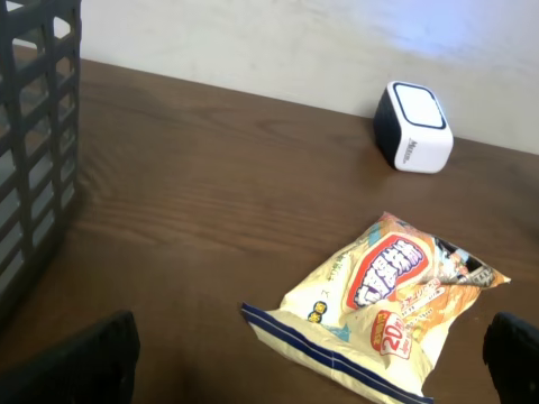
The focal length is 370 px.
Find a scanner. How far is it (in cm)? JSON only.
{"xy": [413, 126], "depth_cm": 48.8}
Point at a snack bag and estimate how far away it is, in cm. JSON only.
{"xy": [398, 303], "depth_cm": 27.2}
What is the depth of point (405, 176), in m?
0.511
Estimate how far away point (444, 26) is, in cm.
55.3
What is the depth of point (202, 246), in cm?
31.5
